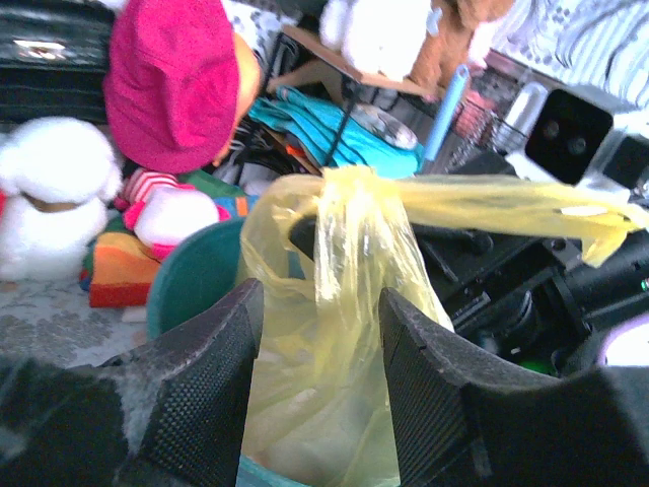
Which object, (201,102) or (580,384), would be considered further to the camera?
(201,102)

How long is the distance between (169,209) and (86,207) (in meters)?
0.108

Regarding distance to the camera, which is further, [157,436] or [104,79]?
[104,79]

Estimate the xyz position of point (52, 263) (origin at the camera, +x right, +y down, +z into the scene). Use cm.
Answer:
(-35.6, 1.7, 50.7)

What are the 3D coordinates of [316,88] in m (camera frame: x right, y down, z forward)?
(-0.015, -0.318, 0.769)

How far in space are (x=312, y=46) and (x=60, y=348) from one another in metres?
0.531

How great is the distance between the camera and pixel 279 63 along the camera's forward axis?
0.700 metres

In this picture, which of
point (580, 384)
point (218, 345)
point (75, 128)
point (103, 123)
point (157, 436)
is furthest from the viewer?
point (103, 123)

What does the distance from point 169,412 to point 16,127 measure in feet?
1.851

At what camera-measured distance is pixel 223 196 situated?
0.706 meters

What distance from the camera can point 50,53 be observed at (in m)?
0.435

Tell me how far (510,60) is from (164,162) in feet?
2.344

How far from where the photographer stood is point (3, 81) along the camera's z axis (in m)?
0.433

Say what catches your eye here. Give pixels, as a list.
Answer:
- bag (345, 294)

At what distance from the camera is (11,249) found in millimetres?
474

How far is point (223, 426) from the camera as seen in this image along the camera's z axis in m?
0.098

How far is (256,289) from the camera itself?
137 mm

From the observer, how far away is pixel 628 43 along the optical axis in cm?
67.5
